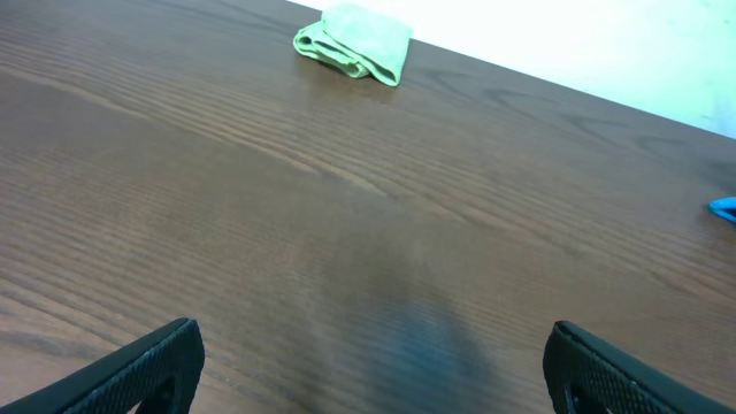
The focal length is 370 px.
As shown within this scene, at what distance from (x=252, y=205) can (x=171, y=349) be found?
8.39 inches

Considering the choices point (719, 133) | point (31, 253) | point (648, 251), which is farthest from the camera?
point (719, 133)

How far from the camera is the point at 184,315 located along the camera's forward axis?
0.722ft

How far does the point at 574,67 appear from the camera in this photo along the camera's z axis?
554mm

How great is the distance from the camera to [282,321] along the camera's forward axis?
229mm

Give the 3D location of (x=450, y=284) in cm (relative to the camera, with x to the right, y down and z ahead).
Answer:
(5.8, 5.6, 27.2)

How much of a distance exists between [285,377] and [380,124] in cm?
26.7

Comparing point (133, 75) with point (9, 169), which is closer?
point (9, 169)

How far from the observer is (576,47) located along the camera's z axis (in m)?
0.537

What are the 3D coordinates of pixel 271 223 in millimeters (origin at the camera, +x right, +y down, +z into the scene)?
(-74, 12, 279)

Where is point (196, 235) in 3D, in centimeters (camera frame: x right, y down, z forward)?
(-12.2, 1.9, 25.9)

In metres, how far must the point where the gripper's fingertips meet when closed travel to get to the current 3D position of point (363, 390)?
0.135

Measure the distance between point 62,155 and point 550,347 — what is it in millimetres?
348

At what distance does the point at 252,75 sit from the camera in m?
0.410

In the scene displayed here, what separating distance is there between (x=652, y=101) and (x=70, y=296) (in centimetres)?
72.7

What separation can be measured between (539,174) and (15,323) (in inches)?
16.77

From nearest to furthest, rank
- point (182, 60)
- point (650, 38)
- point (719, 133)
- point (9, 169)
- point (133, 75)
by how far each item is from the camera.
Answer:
1. point (9, 169)
2. point (133, 75)
3. point (182, 60)
4. point (650, 38)
5. point (719, 133)

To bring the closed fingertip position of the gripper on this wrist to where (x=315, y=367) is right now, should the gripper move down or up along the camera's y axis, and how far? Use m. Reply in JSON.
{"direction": "down", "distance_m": 0.058}

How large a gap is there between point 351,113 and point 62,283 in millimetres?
283

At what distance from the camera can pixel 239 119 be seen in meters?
0.355

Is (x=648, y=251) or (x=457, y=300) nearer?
(x=457, y=300)

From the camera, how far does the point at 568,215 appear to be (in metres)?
0.353

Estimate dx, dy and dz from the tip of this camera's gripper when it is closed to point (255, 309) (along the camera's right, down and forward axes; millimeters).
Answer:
(-71, 29, 136)

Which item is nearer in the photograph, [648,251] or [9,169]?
[9,169]

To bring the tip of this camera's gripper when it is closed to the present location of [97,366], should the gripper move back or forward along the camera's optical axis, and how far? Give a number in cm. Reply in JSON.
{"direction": "back", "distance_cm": 2.9}

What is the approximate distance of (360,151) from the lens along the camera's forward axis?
1.172 feet

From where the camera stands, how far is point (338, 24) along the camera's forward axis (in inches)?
17.27
